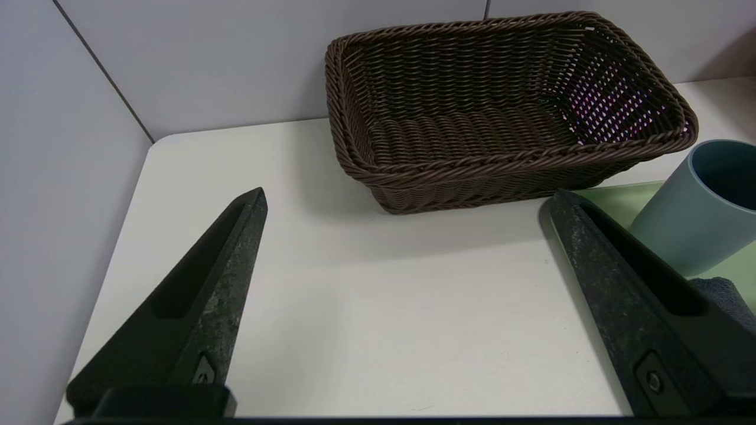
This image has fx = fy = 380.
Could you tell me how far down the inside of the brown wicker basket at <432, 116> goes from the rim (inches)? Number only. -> 3.7
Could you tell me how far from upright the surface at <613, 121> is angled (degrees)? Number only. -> 15
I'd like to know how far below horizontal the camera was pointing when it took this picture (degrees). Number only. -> 54
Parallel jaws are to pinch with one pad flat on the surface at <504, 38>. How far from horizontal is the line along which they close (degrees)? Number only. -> 4
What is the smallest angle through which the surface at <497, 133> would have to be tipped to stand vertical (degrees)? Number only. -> 89
